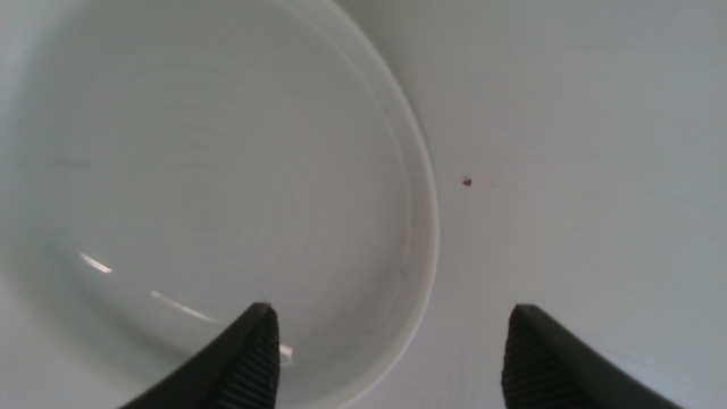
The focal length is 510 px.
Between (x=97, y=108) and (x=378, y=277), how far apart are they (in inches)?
4.96

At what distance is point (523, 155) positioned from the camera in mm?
184

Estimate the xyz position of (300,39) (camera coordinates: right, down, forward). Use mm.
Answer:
(-22, -56, 177)

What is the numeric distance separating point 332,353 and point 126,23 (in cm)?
14.8

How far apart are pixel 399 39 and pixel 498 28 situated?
0.109ft

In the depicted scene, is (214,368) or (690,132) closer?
(214,368)

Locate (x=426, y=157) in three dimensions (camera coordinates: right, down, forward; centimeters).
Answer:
(2.3, -1.7, 18.7)

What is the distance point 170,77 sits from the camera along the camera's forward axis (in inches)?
7.44

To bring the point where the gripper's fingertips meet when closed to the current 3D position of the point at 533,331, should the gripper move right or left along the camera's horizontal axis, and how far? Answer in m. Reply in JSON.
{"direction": "right", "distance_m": 0.027}

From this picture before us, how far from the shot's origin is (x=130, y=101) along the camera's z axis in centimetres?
19.4

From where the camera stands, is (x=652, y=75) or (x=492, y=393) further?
(x=492, y=393)

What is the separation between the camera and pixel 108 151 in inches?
8.01

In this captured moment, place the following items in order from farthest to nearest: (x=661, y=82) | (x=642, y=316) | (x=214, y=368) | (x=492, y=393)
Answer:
(x=492, y=393) → (x=642, y=316) → (x=661, y=82) → (x=214, y=368)

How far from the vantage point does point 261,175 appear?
0.644ft

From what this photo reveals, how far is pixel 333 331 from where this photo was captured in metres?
0.21

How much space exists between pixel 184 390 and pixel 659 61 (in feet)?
0.55

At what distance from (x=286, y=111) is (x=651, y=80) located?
123 millimetres

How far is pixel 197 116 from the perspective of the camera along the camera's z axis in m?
0.19

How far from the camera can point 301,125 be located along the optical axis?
0.614 feet

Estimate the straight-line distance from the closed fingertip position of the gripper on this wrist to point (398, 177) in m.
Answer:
0.08

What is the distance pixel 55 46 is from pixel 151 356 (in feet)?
0.43

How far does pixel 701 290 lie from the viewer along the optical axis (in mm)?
185

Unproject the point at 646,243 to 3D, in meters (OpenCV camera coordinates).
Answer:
(0.100, 0.014, 0.182)

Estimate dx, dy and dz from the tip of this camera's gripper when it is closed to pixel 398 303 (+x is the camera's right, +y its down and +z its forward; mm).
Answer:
(7, 8, 82)

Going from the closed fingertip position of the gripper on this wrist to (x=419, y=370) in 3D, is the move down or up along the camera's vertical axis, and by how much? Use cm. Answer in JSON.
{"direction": "down", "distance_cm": 3.9}

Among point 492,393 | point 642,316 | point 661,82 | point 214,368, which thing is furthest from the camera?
point 492,393
